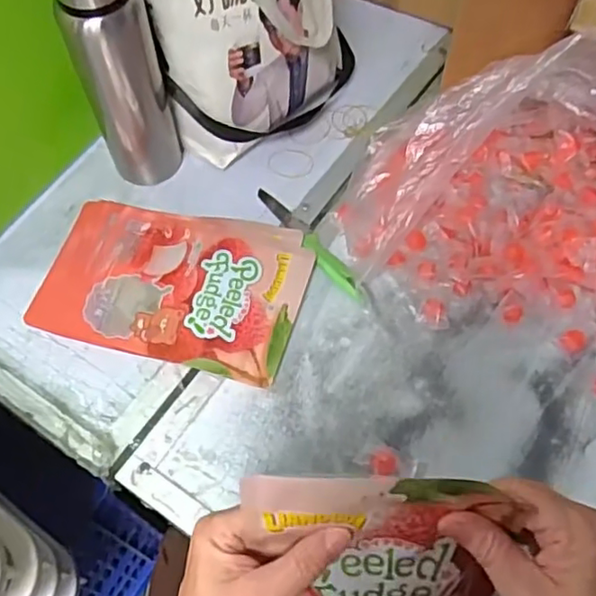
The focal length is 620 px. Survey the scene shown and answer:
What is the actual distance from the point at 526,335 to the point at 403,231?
0.512ft

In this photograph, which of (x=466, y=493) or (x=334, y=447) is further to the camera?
(x=334, y=447)

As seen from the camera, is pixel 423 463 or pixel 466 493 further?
pixel 423 463

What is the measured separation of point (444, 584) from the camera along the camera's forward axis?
1.191ft

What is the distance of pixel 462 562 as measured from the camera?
36.0cm

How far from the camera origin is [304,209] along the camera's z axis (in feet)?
2.26

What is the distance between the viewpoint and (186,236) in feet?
2.15

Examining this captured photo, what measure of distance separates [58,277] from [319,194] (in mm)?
291

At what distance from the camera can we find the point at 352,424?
0.57 m

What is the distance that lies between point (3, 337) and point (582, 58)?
0.60 m

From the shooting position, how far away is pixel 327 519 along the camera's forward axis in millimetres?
345

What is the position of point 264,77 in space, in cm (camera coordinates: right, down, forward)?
(-3.5, -23.0, 65.1)

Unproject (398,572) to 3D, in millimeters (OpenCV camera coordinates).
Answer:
(58, 157, 357)

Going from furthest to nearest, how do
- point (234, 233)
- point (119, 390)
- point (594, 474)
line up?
point (234, 233), point (119, 390), point (594, 474)

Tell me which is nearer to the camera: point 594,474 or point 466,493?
point 466,493

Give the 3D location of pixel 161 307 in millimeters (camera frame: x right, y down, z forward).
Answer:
(-137, 9, 624)

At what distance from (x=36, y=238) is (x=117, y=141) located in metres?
0.14

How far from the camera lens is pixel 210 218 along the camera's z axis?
0.68 meters

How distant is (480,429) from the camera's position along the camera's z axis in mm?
560

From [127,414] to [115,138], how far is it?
0.29 m

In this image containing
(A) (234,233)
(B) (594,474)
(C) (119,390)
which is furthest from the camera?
(A) (234,233)

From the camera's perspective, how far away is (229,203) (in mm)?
694

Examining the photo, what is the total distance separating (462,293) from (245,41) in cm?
32.7
